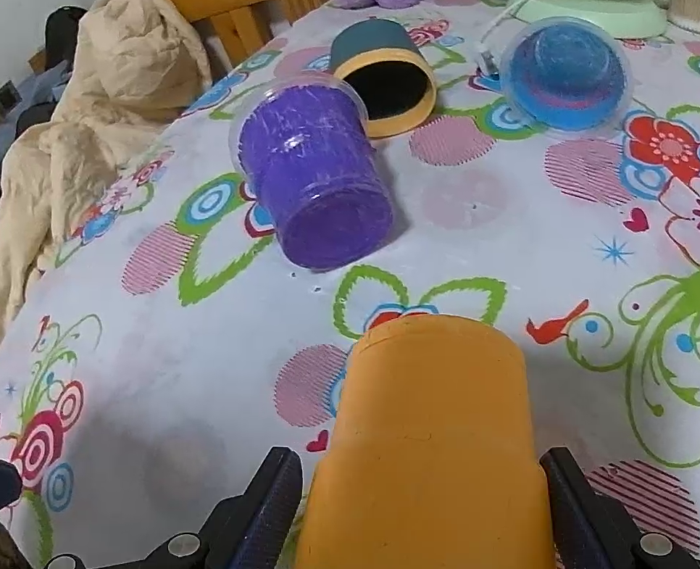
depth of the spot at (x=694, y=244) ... 0.170 meters
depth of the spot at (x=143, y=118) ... 0.691 meters
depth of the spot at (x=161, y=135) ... 0.404 meters
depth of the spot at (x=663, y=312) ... 0.155 meters
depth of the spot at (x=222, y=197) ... 0.292 meters
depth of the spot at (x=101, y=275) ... 0.287 meters
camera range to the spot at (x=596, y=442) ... 0.134 meters
